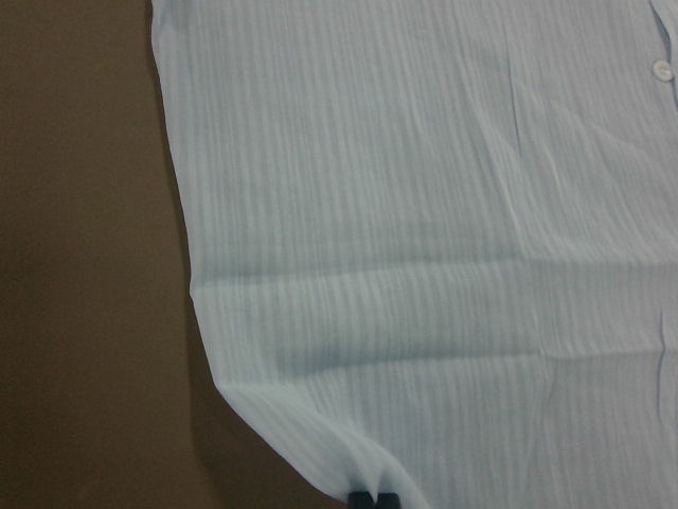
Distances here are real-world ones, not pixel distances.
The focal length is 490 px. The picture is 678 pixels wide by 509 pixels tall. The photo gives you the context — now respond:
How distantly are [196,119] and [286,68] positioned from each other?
50mm

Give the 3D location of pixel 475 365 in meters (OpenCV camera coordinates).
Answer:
(0.058, 0.046, 0.211)

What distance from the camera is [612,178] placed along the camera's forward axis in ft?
0.810

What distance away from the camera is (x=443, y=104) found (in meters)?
0.244

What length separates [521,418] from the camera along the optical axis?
20.8 centimetres

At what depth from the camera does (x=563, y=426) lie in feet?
0.688

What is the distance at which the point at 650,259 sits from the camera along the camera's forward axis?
0.237 meters

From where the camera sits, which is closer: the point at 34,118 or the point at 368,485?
the point at 368,485

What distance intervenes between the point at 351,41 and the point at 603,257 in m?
0.161

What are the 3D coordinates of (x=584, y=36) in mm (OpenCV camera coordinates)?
(133, -120, 268)

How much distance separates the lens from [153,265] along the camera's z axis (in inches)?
7.95

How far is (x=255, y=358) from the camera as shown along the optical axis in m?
0.197

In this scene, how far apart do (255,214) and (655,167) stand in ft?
0.667

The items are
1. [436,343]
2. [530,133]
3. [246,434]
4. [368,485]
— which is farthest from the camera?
[530,133]

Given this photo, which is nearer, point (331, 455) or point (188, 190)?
point (331, 455)

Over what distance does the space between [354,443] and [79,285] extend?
0.123 m

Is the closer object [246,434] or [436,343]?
[246,434]

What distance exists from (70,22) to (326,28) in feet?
0.391

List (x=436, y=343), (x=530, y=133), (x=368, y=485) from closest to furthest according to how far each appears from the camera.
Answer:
(x=368, y=485), (x=436, y=343), (x=530, y=133)

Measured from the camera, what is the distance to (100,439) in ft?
0.597

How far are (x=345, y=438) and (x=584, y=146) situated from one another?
0.617 ft

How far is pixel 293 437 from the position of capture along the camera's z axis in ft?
0.566

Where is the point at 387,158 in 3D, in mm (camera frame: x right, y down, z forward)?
(22, -46, 231)
